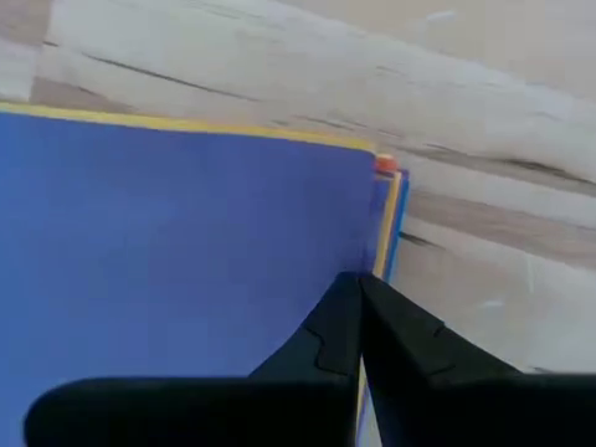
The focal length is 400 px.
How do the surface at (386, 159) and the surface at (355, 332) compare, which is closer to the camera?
surface at (355, 332)
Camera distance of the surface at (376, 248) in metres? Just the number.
0.113
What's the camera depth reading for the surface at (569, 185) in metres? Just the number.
0.112
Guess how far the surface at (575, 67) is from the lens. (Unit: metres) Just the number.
0.110
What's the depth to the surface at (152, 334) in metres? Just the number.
0.120
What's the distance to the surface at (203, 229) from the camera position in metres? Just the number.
0.116
